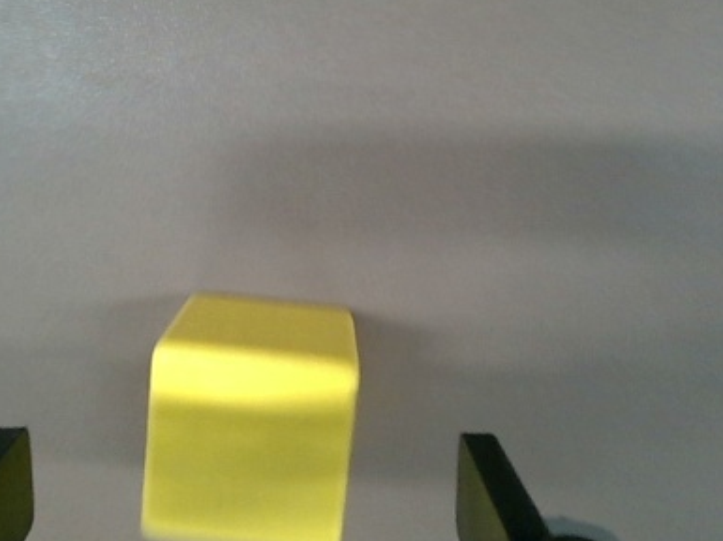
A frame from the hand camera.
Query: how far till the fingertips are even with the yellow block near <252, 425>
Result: 0.5 cm
